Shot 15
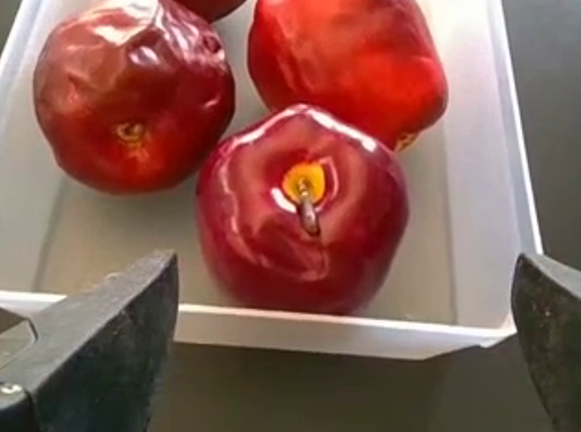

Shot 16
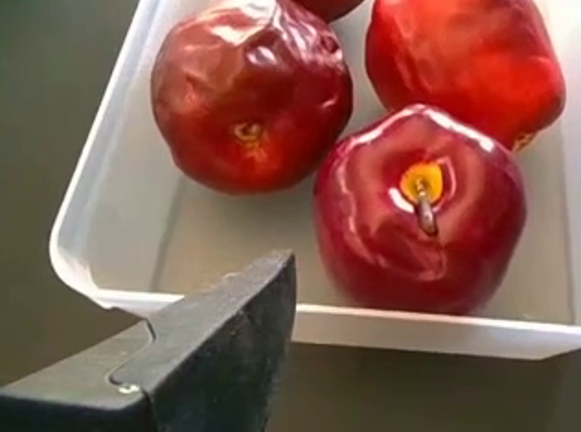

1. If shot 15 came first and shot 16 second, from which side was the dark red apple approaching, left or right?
Left.
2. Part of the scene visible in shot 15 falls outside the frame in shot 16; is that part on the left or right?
Right.
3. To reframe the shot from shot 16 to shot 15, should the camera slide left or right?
Right.
